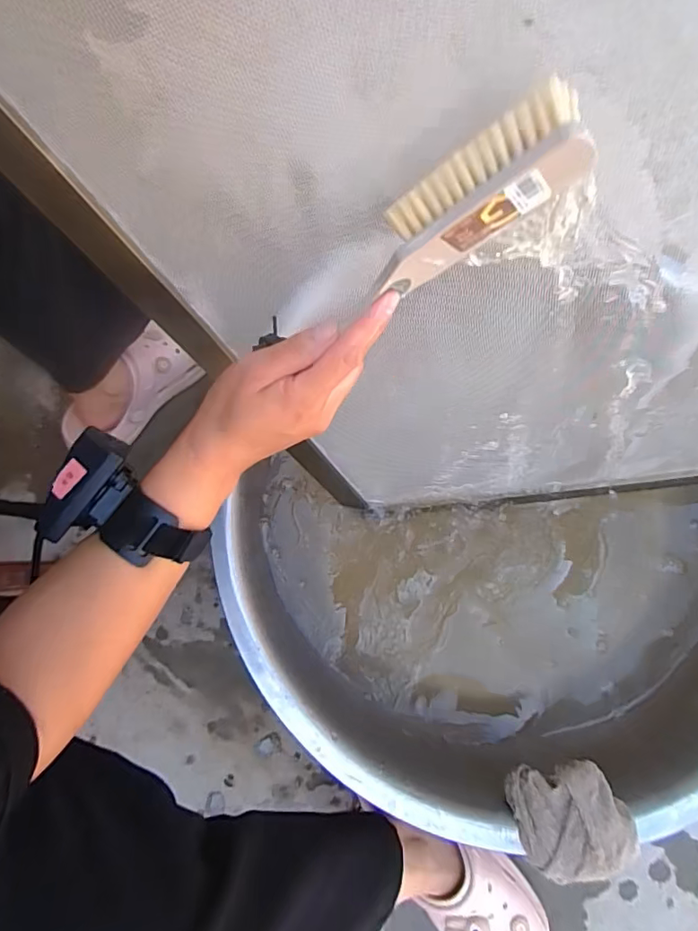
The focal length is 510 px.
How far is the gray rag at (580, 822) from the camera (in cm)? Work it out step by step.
Opposite edges: (515, 822), (634, 822)
Actual span ≈ 10.9 cm
Apparent span = 634 - 515 = 119 px
Distance = focal length × actual span / apparent span = 510 × 10.9 / 119 = 46.7 cm
